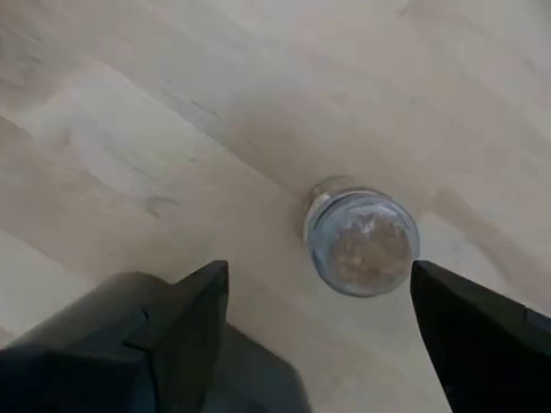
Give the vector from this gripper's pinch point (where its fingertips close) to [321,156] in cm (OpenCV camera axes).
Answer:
(0.9, -4.3, 7.0)

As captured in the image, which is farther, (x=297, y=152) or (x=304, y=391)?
(x=304, y=391)

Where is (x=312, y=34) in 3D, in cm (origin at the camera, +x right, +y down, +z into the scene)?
(1.7, -7.7, 16.7)

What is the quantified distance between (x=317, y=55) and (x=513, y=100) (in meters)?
0.10

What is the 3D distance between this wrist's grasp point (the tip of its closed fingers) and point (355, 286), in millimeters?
31

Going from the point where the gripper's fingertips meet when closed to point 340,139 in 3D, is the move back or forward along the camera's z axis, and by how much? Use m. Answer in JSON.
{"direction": "forward", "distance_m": 0.068}

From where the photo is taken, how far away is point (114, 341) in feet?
0.20

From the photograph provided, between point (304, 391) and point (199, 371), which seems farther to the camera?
point (304, 391)

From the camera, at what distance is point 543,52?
17.1cm

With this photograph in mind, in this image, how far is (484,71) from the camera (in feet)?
0.56

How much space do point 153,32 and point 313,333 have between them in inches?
6.50

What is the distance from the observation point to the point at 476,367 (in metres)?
0.07

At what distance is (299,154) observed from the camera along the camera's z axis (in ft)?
0.58

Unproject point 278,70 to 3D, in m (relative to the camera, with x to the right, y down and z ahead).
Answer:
(0.001, -0.062, 0.170)

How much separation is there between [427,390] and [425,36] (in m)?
0.19

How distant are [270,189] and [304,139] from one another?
0.03m

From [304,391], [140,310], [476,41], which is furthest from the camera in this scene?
[304,391]

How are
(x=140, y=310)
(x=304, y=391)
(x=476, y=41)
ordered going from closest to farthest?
(x=140, y=310), (x=476, y=41), (x=304, y=391)

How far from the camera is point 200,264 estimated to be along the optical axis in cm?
18.7

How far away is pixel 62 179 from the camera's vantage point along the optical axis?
17.7 centimetres

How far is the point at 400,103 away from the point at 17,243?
7.72 inches

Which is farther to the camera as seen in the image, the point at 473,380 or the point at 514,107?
the point at 514,107

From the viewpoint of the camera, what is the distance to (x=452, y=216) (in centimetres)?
18.5

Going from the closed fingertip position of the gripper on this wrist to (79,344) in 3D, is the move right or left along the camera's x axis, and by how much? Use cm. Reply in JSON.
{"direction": "left", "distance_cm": 4.4}

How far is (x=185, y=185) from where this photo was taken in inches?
7.06

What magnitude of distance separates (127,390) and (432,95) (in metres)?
0.17

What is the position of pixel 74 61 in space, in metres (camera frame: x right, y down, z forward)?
(-0.090, -0.065, 0.167)
